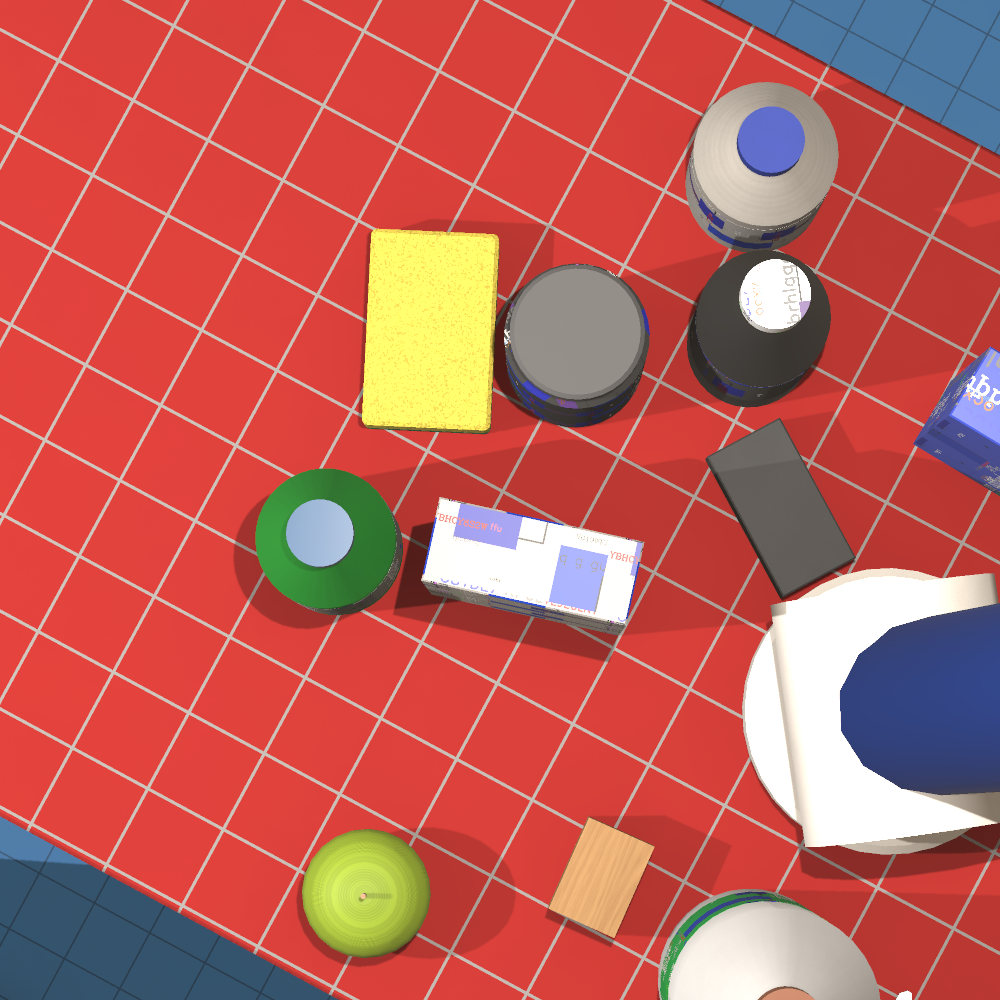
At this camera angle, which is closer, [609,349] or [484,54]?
[609,349]

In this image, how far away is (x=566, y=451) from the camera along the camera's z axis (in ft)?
6.558

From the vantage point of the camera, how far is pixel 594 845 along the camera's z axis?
1.954m

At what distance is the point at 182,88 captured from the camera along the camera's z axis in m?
2.011

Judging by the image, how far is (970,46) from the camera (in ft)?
9.718

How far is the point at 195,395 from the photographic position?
2002 mm

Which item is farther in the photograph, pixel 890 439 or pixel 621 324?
pixel 890 439

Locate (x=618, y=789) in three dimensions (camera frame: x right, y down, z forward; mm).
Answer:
(57, 139, 1989)

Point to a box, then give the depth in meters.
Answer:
(531, 566), 1.819 meters

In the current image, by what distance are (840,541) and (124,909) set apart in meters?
1.087

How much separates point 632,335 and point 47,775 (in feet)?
1.213

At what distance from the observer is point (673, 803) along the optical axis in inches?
78.30

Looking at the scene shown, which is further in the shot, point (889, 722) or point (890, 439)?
point (890, 439)

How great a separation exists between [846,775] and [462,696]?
225 millimetres

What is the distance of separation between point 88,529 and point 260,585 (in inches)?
3.44

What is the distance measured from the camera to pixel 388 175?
2.008 m

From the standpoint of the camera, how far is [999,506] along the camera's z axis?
1.995 m

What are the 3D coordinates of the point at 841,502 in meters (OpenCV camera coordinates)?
(0.165, 0.001, 1.996)
